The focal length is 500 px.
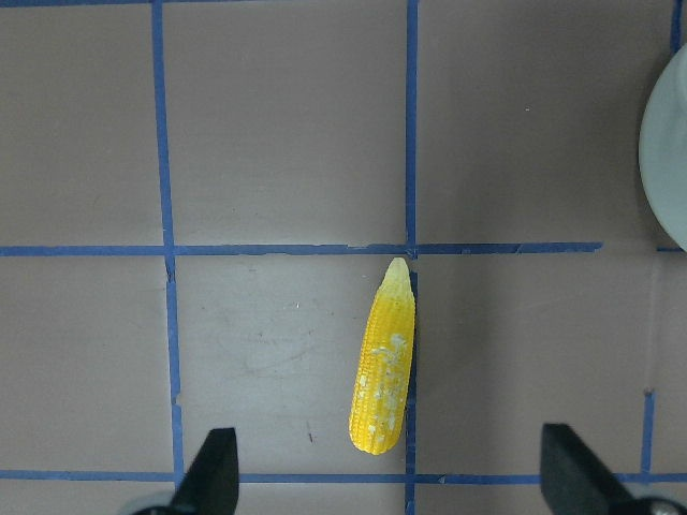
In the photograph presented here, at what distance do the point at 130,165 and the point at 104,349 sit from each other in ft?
0.62

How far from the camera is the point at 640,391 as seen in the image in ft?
1.64

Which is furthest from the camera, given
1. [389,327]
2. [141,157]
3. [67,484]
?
[67,484]

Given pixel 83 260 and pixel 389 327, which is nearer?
pixel 389 327

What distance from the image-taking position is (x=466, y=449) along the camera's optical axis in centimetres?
51.4

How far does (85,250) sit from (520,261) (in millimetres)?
431

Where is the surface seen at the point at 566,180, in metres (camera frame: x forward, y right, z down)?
(0.477, 0.210, -0.075)

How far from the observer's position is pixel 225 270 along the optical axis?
1.628 ft

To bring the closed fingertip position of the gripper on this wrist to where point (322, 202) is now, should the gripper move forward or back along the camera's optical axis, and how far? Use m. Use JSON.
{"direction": "forward", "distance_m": 0.325}

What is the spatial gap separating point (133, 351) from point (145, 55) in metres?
0.29

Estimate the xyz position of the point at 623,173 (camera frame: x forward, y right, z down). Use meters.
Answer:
(0.474, 0.264, -0.082)

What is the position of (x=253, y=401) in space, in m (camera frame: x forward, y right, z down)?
(0.513, -0.095, 0.147)

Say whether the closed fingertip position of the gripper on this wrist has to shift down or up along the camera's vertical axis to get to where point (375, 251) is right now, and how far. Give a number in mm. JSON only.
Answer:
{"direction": "up", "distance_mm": 65}

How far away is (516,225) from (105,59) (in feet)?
1.39

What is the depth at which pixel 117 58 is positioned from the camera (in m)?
0.47

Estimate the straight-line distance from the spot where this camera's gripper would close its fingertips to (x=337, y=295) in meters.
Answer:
0.34

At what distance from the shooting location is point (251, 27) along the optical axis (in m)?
0.47

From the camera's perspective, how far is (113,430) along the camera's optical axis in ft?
1.71

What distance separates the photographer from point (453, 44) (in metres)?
0.46

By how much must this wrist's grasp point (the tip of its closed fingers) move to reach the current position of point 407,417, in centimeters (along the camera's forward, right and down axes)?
(35.0, 5.0, 10.5)

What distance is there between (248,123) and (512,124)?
25.1 cm

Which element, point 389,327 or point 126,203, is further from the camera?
point 126,203

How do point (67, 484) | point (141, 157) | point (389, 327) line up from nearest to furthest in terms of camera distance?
point (389, 327) → point (141, 157) → point (67, 484)

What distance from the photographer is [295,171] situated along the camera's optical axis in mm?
482

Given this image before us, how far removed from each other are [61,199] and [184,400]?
236mm

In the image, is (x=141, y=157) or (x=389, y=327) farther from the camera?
(x=141, y=157)

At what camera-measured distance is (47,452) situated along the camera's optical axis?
525 mm
